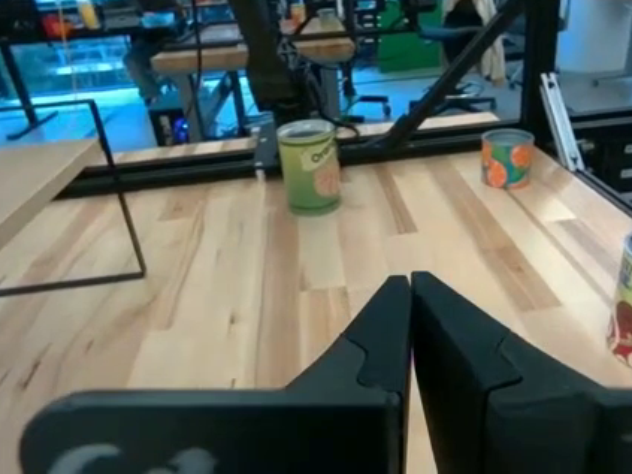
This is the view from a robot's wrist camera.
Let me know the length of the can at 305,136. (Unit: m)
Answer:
about 0.115 m
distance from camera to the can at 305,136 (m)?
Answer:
about 0.568 m
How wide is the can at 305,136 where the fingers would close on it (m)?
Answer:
about 0.065 m
